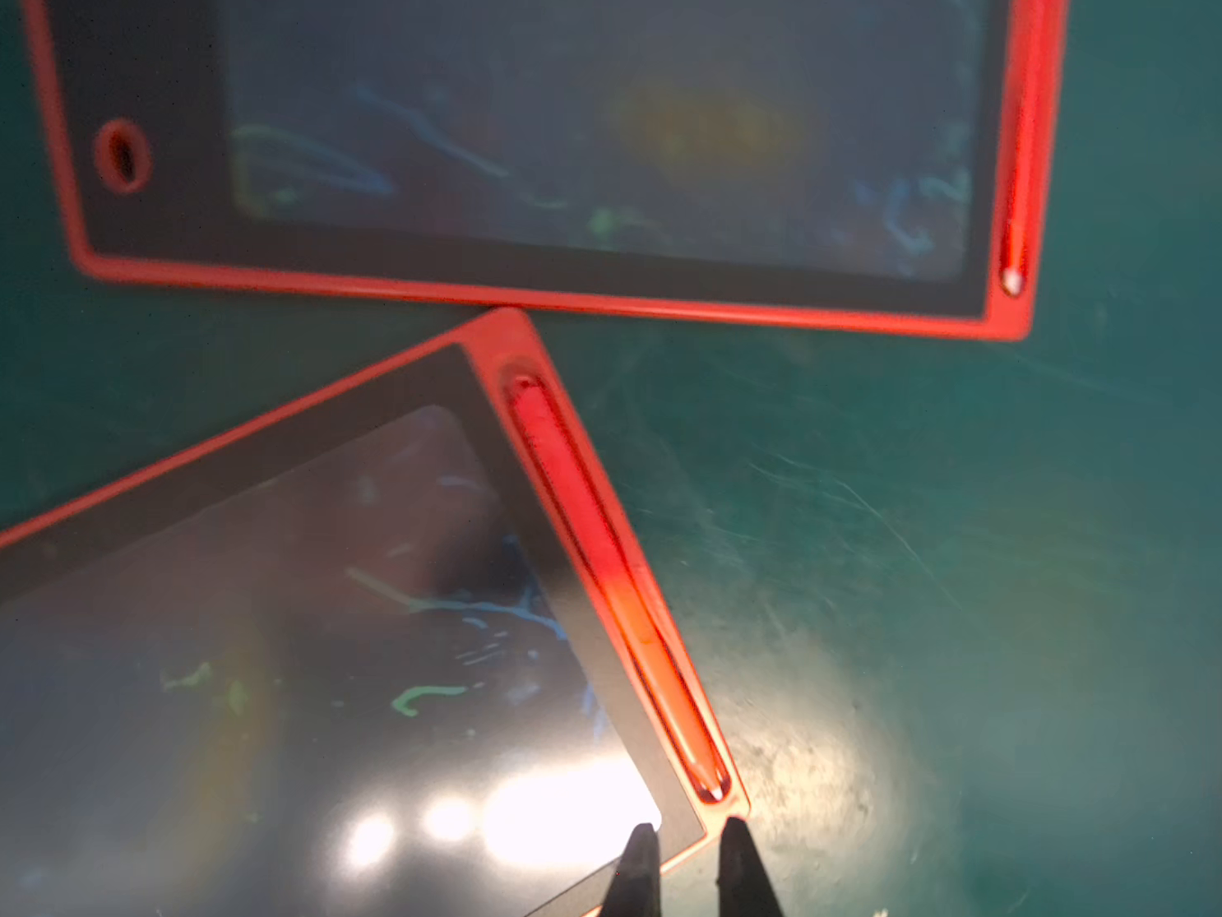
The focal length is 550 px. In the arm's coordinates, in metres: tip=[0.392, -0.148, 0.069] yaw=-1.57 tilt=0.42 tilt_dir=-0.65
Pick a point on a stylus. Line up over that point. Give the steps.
Stylus: at (537, 419)
Where the gripper would land: (638, 697)
Offset right in the picture ~ -0.023 m
Offset up in the picture ~ 0.067 m
Picture right, in the arm's axes = (cos(yaw), sin(yaw)) = (cos(-1.57), sin(-1.57)) = (0.001, -1.000)
Picture up, in the arm's axes = (-sin(yaw), cos(yaw)) = (1.000, 0.001)
Move = offset right * picture right + offset up * picture up = -0.023 * (0.001, -1.000) + 0.067 * (1.000, 0.001) = (0.067, 0.023) m
Target = tip + move = (0.392, -0.148) + (0.067, 0.023) = (0.459, -0.125) m
Length of the move = sqrt(0.067**2 + 0.023**2) = 0.071 m
Lined up already (within 0.02 m)? 0.071 >= 0.02, so no
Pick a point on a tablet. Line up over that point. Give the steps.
Tablet: at (312, 713)
Where the gripper would land: (638, 697)
Offset right in the picture ~ -0.075 m
Offset up in the picture ~ 0.006 m (as if seen from straight overhead; perspective puts the point's pixel below the landing spot)
Picture right, in the arm's axes = (cos(yaw), sin(yaw)) = (cos(-1.57), sin(-1.57)) = (0.001, -1.000)
Picture up, in the arm's axes = (-sin(yaw), cos(yaw)) = (1.000, 0.001)
Move = offset right * picture right + offset up * picture up = -0.075 * (0.001, -1.000) + 0.006 * (1.000, 0.001) = (0.006, 0.075) m
Target = tip + move = (0.392, -0.148) + (0.006, 0.075) = (0.398, -0.073) m
Length of the move = sqrt(0.006**2 + 0.075**2) = 0.075 m
Lined up already (within 0.02 m)? 0.075 >= 0.02, so no
